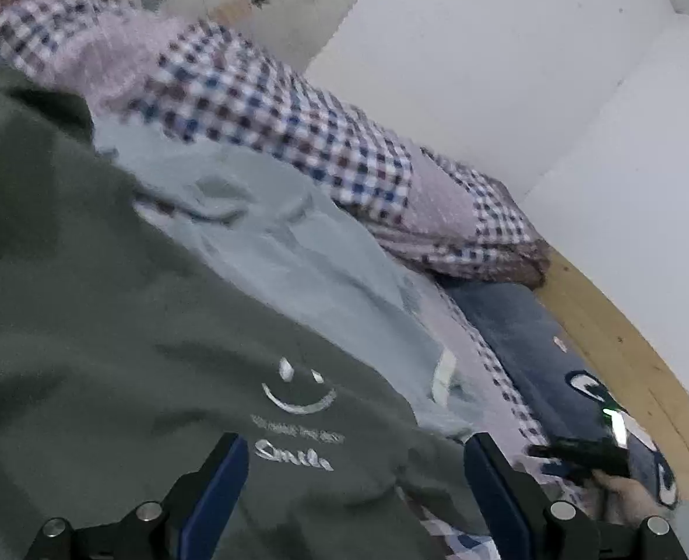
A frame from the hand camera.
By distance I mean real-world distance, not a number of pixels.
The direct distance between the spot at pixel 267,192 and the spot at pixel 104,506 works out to 52.1 cm.
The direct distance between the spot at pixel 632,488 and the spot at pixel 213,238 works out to 61.8 cm.
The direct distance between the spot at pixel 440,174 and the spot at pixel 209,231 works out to 71.4 cm.
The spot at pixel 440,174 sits 94.4 cm from the camera.
